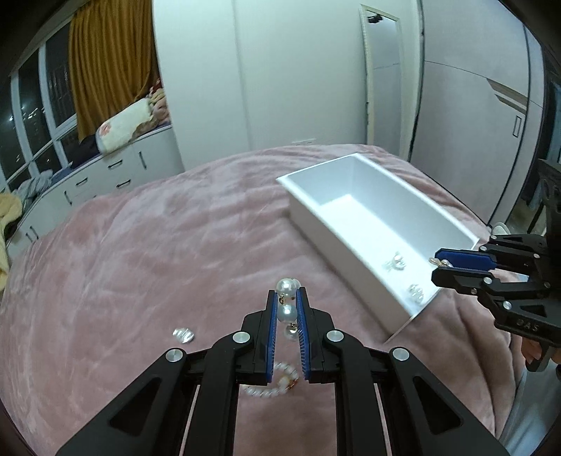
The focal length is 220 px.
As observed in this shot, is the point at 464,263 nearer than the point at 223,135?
Yes

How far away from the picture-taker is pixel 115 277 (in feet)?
1.044

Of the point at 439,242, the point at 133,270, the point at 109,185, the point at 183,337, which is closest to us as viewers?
the point at 183,337

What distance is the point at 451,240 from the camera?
25.6cm

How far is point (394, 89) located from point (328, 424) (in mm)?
1856

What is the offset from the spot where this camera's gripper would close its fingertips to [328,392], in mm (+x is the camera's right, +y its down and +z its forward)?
(55, 145, 77)

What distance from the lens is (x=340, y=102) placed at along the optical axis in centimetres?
115.0

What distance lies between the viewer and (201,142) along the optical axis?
99.8 centimetres

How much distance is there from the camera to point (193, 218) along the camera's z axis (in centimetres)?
43.6

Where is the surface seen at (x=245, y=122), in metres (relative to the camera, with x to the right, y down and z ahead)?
(-0.197, -0.629, 1.010)

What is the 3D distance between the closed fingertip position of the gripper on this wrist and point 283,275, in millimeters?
200

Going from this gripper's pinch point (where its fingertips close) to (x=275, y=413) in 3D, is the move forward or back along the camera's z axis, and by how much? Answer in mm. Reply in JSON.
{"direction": "forward", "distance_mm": 65}

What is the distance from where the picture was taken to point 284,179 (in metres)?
0.345

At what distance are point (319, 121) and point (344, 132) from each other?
0.721ft

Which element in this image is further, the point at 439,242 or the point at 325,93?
the point at 325,93

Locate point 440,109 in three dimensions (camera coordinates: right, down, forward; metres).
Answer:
(1.188, -0.992, 1.066)

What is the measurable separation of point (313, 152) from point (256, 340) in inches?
24.36

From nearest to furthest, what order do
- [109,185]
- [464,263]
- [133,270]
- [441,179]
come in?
1. [464,263]
2. [133,270]
3. [109,185]
4. [441,179]

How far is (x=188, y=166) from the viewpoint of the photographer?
3.487 feet

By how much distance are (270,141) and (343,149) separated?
73.5 centimetres

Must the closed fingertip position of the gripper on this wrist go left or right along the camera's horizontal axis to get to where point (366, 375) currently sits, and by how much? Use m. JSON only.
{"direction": "right", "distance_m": 0.027}

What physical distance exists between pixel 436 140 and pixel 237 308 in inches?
71.52

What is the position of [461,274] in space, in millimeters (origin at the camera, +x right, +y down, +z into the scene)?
(138, 25, 123)

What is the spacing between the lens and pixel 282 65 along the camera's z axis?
35.35 inches

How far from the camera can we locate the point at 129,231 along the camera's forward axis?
41.1cm

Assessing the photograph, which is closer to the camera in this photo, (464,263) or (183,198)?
(464,263)

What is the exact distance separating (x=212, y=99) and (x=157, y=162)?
0.656 metres
